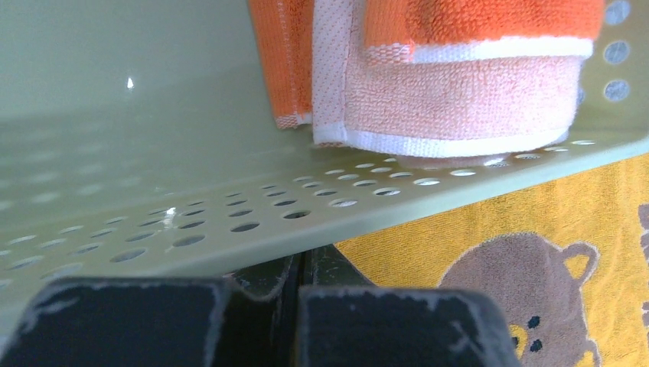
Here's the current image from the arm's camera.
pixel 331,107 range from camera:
11.8 cm.
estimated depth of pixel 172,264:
7.7 cm.
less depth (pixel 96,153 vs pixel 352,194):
Pixel 352,194.
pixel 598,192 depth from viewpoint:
23.4 cm.
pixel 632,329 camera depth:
26.7 cm.
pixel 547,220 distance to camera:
22.3 cm.
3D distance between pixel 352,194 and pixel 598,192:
22.7 cm.
